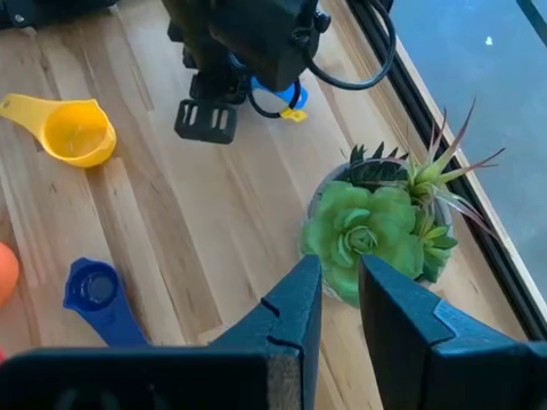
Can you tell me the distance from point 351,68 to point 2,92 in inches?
17.43

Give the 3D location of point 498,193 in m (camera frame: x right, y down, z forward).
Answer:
(0.895, -0.048, 1.386)

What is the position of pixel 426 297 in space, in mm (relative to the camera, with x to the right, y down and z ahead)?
(32, 19, 73)

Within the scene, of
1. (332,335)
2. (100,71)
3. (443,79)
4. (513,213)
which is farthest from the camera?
(443,79)

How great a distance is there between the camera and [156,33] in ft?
1.678

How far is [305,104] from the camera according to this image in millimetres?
487

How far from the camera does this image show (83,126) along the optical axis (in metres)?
0.451

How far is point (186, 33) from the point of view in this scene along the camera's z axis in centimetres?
31.1

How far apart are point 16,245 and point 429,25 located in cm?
173.7

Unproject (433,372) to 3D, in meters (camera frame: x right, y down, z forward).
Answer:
(0.025, 0.027, 0.056)

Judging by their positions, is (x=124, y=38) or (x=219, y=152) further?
(x=124, y=38)

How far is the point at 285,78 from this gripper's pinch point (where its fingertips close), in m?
0.204

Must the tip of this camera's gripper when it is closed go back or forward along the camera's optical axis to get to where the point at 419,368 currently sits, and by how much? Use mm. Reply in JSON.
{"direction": "back", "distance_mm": 46}

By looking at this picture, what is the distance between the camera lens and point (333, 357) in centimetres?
40.5

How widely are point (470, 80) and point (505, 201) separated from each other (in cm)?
54.8

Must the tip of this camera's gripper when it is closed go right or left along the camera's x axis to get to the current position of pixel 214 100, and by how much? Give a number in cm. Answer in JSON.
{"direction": "left", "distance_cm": 7.7}

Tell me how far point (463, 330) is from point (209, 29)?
0.273m

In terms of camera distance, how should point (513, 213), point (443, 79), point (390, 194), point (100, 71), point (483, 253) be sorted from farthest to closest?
point (443, 79) → point (513, 213) → point (100, 71) → point (483, 253) → point (390, 194)

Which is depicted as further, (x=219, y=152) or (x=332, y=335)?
(x=219, y=152)

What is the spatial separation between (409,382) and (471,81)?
69.47 inches

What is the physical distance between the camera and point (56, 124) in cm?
43.9

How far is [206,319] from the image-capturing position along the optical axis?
1.360 ft

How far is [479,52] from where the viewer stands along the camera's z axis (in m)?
1.556

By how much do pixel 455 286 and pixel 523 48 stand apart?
1.674m

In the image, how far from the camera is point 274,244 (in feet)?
1.436

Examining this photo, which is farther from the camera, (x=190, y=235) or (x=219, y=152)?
(x=219, y=152)

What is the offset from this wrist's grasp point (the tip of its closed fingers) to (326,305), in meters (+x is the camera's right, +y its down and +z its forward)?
(0.041, 0.097, 0.311)
